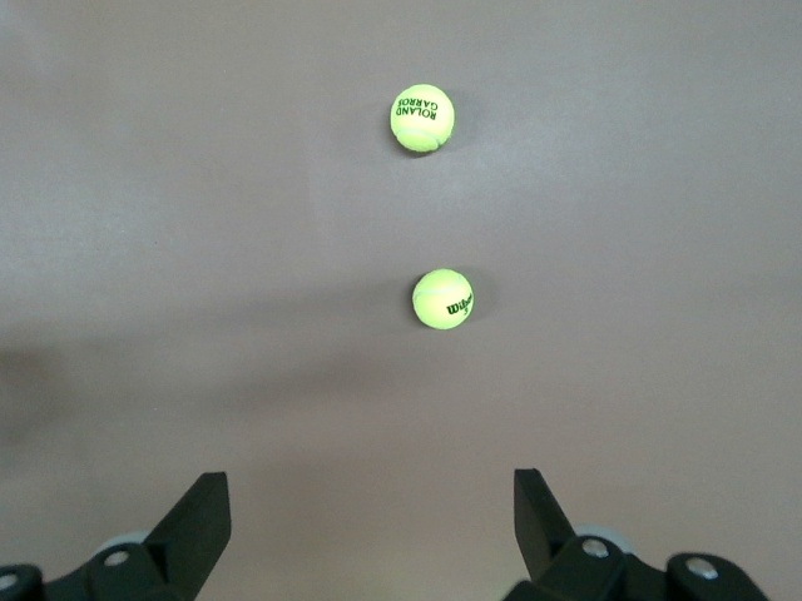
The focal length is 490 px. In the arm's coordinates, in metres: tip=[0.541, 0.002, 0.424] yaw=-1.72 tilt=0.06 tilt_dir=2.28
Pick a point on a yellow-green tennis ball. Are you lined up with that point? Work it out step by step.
Yellow-green tennis ball: pixel (421, 115)
Spot straight below the gripper: (406, 293)
Error right in the image ≈ 0.019 m
Error up in the image ≈ 0.191 m
Image right, in the arm's axes = (cos(yaw), sin(yaw)) = (cos(-1.72), sin(-1.72)) = (-0.149, -0.989)
Image up, in the arm's axes = (-sin(yaw), cos(yaw)) = (0.989, -0.149)
Move = error right × image right + error up × image up = 0.019 × (-0.149, -0.989) + 0.191 × (0.989, -0.149) = (0.186, -0.047) m
Goal = tip + move = (0.541, 0.002) + (0.186, -0.047) = (0.727, -0.045) m
Distance to move = √(0.186² + (-0.047)²) = 0.192 m
Lined up (within 0.02 m)? 0.192 ≥ 0.02, so no
